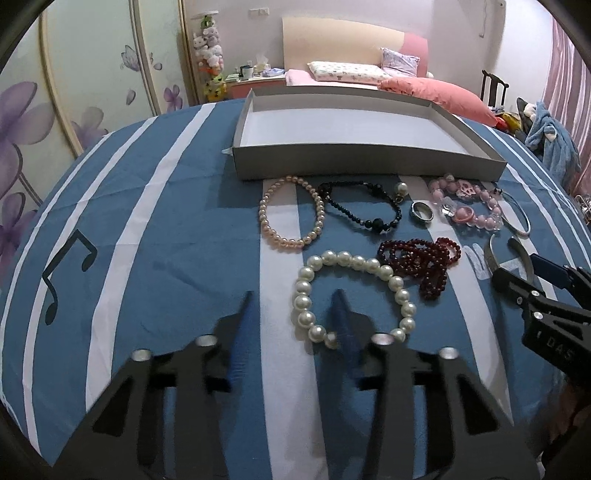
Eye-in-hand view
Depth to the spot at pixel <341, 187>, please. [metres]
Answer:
I'd say 0.188 m.
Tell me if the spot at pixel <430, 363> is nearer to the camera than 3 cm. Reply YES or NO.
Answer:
NO.
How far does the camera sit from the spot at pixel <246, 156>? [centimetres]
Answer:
17.2 cm or so.
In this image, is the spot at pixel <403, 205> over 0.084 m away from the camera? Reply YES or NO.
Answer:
YES.
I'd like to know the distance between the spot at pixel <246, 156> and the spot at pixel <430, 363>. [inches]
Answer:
I'd say 7.0 in.
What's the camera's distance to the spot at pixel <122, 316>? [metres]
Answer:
The camera is 0.115 m from the spot at pixel <122, 316>.
